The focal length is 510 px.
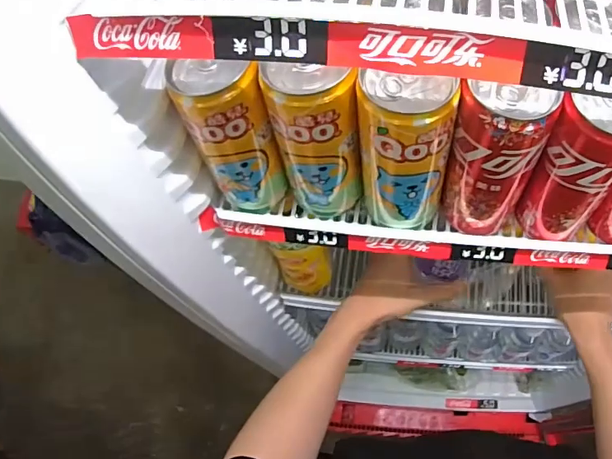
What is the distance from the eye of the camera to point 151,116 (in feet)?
0.964

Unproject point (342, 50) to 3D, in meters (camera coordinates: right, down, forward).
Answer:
(0.012, -0.069, 0.188)

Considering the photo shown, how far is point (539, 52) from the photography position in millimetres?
170

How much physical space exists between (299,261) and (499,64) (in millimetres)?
379

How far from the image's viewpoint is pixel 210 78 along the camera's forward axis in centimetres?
27.5

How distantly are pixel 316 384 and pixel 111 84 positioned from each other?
0.332 metres

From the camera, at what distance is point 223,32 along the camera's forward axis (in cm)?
19.7

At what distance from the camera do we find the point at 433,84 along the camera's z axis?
249mm

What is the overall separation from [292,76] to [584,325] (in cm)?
42.9

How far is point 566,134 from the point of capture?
252 mm

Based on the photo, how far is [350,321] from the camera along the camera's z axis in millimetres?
524

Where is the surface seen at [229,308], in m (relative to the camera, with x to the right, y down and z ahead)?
(-0.080, 0.080, 0.514)

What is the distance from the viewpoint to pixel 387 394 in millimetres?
1172

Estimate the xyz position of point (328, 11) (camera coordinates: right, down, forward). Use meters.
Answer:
(0.005, -0.080, 0.175)

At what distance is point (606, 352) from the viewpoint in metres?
0.474
